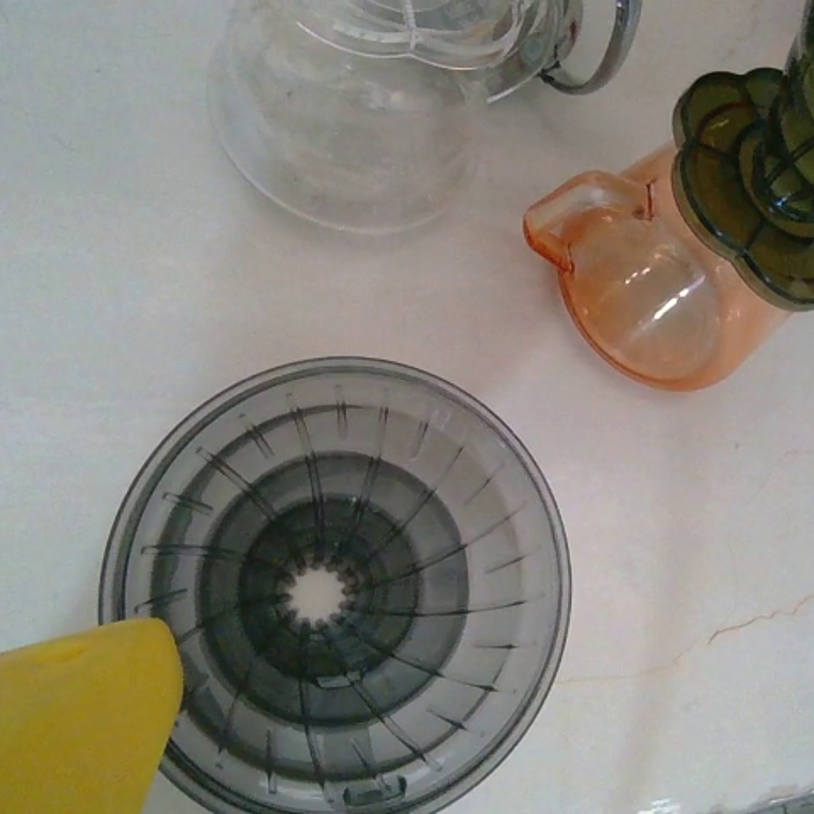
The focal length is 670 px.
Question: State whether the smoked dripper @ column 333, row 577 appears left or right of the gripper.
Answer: Left

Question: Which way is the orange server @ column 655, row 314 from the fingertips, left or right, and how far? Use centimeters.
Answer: Right 6.1cm

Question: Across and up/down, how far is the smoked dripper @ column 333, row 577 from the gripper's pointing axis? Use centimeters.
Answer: Left 6.0cm, then down 8.0cm

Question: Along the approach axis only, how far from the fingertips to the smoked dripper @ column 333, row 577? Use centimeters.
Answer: 11.1cm

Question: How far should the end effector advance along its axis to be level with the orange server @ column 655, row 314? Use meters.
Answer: 0.198m

